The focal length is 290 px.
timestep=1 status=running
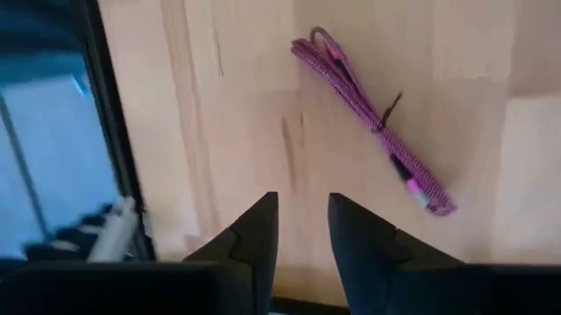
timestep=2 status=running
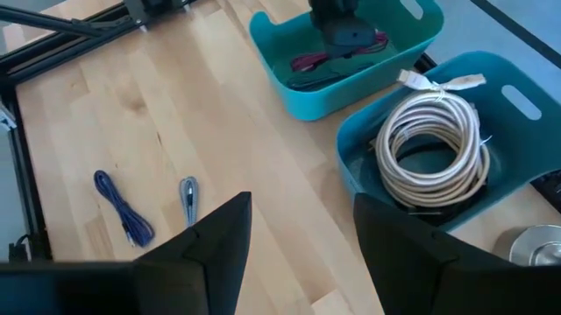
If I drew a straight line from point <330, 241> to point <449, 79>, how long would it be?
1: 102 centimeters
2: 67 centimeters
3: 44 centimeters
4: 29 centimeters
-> 4
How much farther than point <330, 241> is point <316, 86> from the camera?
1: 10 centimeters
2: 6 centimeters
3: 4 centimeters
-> 1
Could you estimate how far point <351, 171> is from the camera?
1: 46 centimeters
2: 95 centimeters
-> 1
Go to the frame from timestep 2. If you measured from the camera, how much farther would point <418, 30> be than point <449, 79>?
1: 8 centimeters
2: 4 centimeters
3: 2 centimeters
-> 1
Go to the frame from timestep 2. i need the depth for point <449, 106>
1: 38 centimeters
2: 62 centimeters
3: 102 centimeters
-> 1
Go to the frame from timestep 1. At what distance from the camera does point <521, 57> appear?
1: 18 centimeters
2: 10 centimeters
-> 1
